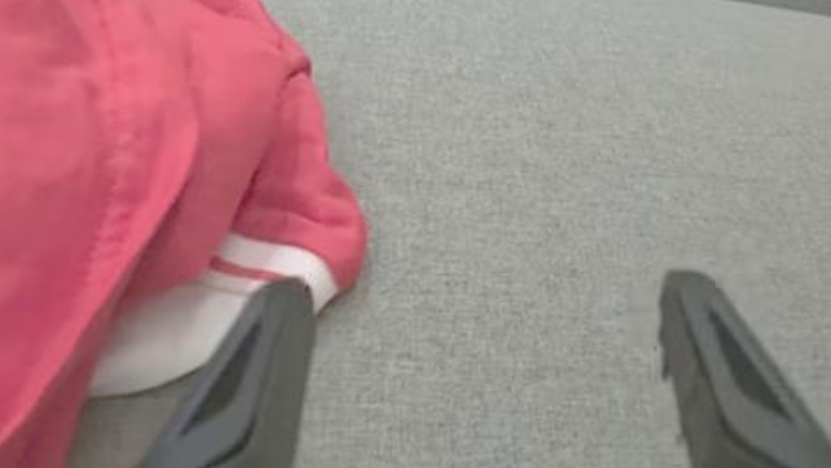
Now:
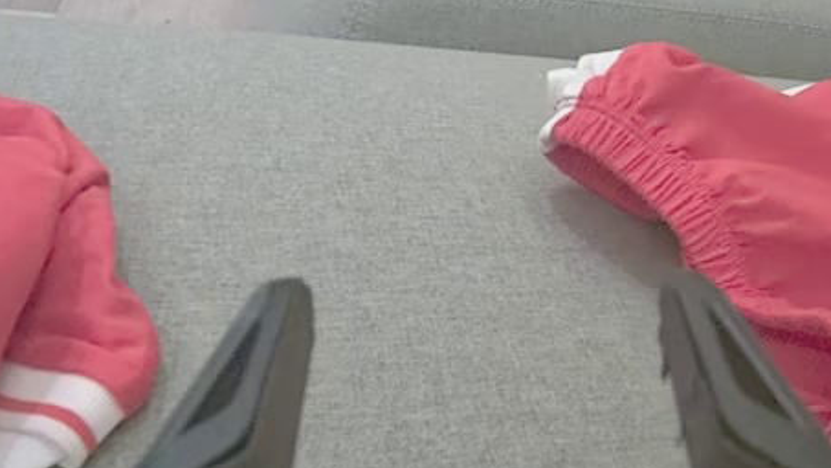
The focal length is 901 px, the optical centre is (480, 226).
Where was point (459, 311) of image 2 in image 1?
[647, 228]
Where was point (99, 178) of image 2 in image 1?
[304, 67]
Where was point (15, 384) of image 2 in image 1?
[236, 252]
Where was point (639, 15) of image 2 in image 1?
out of view
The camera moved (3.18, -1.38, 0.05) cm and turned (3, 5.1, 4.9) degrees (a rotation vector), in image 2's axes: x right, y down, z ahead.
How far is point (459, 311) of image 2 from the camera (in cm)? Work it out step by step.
Match in image 1: (647, 228)
Lens distortion: small
With the camera's turn undone = (647, 228) rotated by (-3, -5.1, -4.9) degrees = (567, 264)
Parallax in x = 567 - 459 = 108 px
Pixels from centre = 567 - 480 = 87 px
Depth = (focal length * move right - pixels from centre * move ahead) / parallax = (901 * 3.18 - 87 * 0.05) / 108 = (2865.18 - 4.35) / 108 = 2860.83 / 108 = 26.5 cm
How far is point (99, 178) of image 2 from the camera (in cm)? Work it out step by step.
Match in image 1: (304, 67)
Lens distortion: small
With the camera's turn undone = (304, 67) rotated by (-3, -5.1, -4.9) degrees = (210, 131)
Parallax in x = 210 - 99 = 111 px
Pixels from centre = 210 - 480 = -270 px
Depth = (focal length * move right - pixels from centre * move ahead) / parallax = (901 * 3.18 - (-270) * 0.05) / 111 = (2865.18 - (-13.5)) / 111 = 2878.68 / 111 = 25.9 cm
